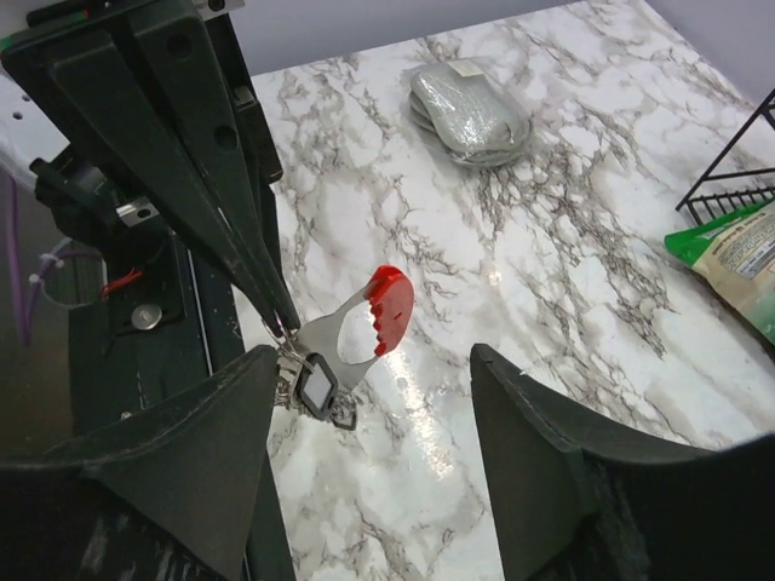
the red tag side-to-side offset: 0.7 centimetres right
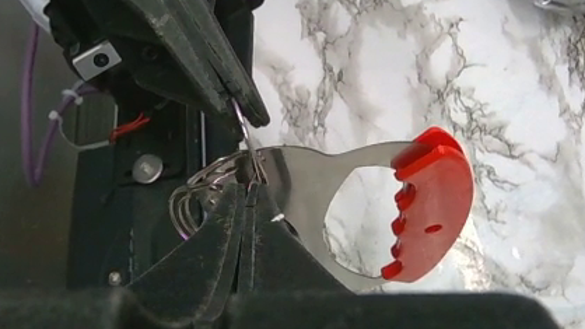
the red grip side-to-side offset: 6.6 centimetres right
